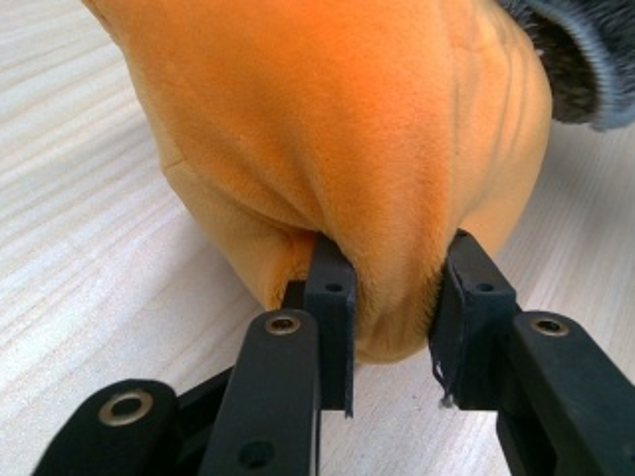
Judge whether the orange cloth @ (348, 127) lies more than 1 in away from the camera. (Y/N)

Y.

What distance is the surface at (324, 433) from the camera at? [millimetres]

132 mm.

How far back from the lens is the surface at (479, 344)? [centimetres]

7.4 cm.

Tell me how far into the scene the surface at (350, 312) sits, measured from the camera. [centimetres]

7.6 cm.

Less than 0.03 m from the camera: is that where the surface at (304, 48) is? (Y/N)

N.

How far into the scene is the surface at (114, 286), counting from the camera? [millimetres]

148 mm.

